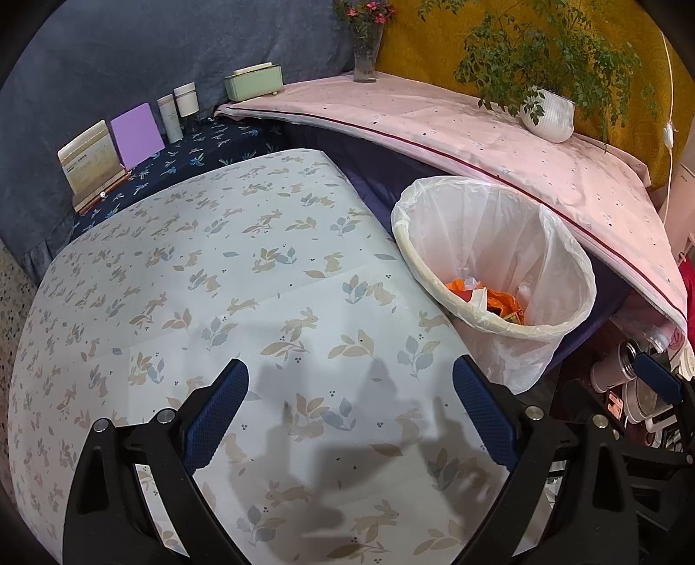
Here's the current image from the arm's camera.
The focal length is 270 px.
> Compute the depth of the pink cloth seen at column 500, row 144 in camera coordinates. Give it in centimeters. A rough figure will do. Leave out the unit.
40
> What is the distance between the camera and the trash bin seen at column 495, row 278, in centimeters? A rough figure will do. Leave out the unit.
39
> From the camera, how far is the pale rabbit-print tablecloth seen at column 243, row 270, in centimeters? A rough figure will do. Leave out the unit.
25
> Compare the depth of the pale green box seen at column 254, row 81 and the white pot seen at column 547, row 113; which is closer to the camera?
white pot
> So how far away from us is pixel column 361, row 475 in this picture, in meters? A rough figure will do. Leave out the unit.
0.13
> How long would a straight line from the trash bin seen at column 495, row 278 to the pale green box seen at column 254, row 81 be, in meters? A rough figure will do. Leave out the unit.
0.91
